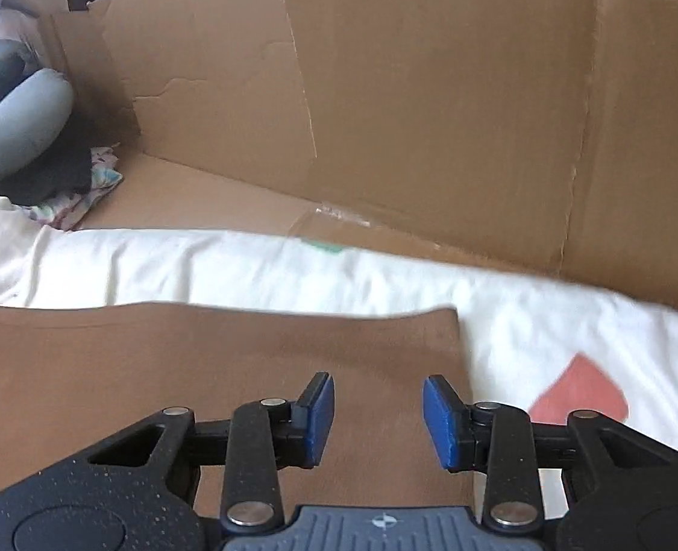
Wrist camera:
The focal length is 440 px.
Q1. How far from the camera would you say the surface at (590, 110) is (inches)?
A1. 7.6 inches

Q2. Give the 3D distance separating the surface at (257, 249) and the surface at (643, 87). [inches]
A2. 10.9 inches

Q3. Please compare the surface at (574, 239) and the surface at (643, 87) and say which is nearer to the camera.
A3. The surface at (643, 87)

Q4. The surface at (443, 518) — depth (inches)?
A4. 2.2 inches

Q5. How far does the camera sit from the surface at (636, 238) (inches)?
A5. 8.9 inches

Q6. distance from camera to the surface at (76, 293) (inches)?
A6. 12.8 inches

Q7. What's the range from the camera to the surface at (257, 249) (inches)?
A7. 13.2 inches

